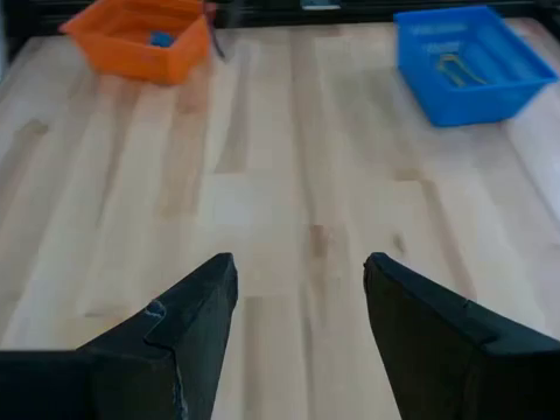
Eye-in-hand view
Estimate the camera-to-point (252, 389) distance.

251 mm

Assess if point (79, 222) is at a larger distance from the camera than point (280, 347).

yes

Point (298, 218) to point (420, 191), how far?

117 mm

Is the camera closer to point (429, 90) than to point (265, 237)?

no

